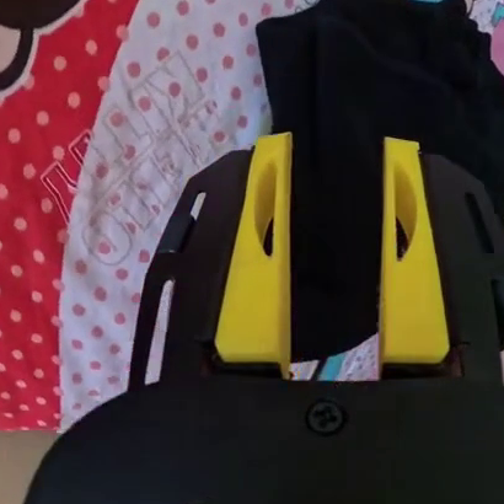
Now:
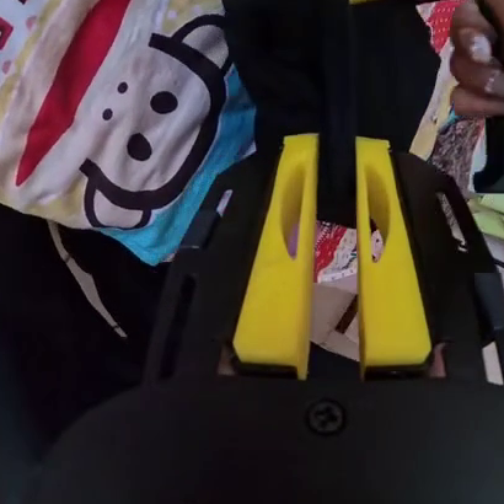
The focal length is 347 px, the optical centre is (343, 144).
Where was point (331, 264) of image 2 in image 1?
hidden
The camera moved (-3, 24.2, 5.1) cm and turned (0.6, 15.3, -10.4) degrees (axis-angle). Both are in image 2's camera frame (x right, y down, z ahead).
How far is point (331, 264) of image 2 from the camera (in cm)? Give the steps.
Match in image 1: hidden, so can't triangulate
Depth ≈ 65.4 cm
